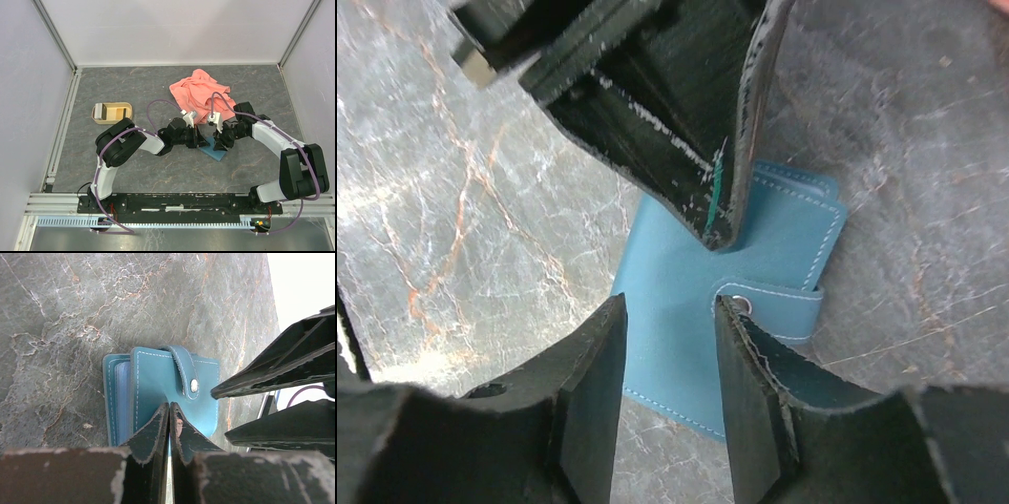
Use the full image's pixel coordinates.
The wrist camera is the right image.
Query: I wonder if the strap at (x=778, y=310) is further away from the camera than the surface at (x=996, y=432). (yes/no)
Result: Yes
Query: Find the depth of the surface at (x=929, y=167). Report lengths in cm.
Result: Close to 17.5 centimetres.
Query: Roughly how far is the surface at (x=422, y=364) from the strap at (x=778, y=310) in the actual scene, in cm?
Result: Roughly 18.1 centimetres in a straight line.
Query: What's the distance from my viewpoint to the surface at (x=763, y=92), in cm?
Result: Roughly 12.7 centimetres from the viewpoint.
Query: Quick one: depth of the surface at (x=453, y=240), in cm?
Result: I'd say 21.9 centimetres.
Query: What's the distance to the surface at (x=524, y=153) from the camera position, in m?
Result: Close to 0.207 metres.
